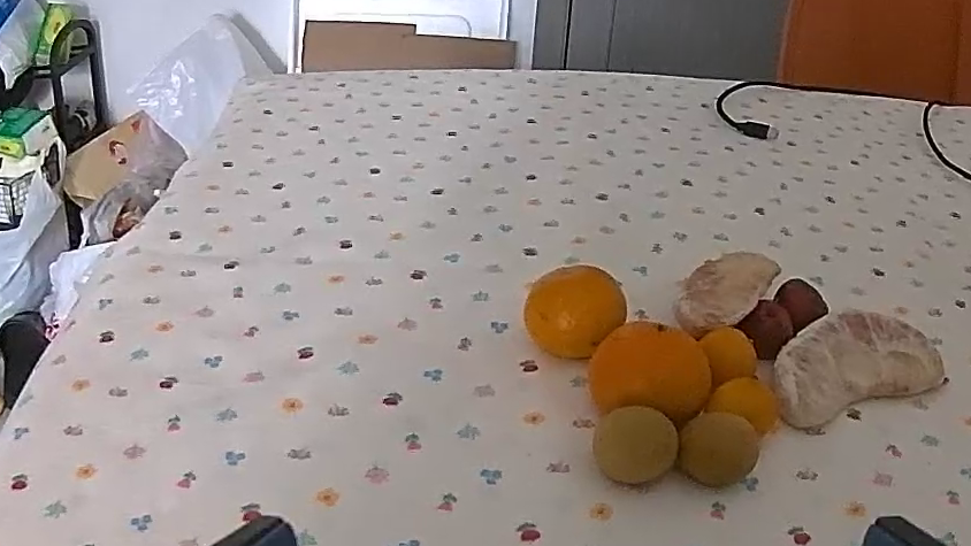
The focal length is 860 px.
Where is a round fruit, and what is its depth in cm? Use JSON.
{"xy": [652, 364], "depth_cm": 29.4}
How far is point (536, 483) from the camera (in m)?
0.282
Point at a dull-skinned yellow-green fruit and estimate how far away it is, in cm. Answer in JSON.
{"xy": [634, 443], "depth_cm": 27.7}
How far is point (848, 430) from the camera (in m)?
0.319
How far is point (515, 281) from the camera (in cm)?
38.5
